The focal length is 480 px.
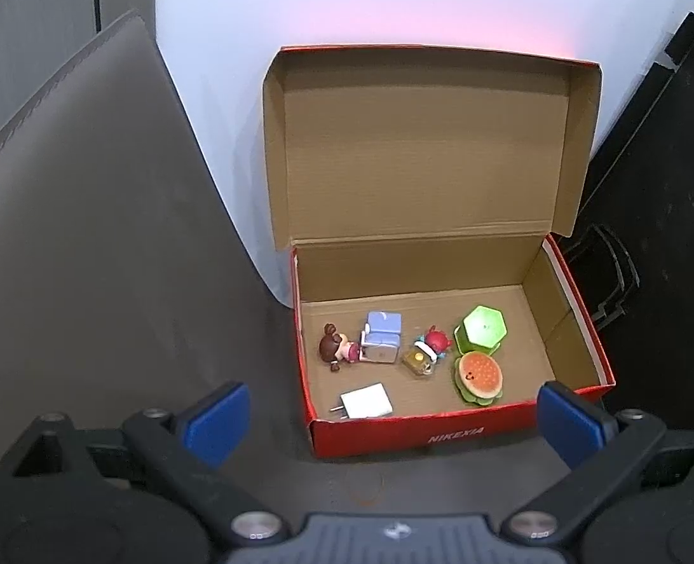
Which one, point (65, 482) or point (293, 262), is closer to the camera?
point (65, 482)

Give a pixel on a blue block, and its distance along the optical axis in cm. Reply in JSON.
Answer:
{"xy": [382, 336], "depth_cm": 51.9}

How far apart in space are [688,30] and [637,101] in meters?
0.117

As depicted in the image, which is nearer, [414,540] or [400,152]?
[414,540]

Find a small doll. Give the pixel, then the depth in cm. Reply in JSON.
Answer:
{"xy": [335, 350], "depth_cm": 51.9}

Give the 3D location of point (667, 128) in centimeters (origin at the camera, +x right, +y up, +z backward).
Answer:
(37.0, 18.2, -45.0)

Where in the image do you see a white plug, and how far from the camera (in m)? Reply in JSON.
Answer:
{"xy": [365, 400], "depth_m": 0.492}

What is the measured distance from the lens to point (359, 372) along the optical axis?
0.537 m

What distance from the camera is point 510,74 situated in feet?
1.371

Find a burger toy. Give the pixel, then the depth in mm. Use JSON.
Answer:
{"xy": [478, 376], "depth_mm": 506}

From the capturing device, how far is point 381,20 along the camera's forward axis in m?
0.416

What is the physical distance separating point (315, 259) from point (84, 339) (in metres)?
0.331

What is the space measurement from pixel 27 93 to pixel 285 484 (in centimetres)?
51.4

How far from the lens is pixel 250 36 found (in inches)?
16.34

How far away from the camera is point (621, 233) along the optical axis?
0.526m

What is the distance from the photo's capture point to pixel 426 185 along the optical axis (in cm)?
48.5

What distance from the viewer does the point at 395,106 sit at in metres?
0.433

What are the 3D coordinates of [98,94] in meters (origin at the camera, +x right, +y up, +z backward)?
(-0.143, 0.105, -0.234)

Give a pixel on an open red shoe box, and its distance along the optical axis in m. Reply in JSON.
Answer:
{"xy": [452, 434], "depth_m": 0.453}

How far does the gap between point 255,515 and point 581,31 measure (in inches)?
21.37

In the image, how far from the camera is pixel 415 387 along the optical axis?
52.6 centimetres

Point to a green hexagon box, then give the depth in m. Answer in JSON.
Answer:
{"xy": [480, 327], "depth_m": 0.520}

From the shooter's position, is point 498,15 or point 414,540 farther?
point 498,15
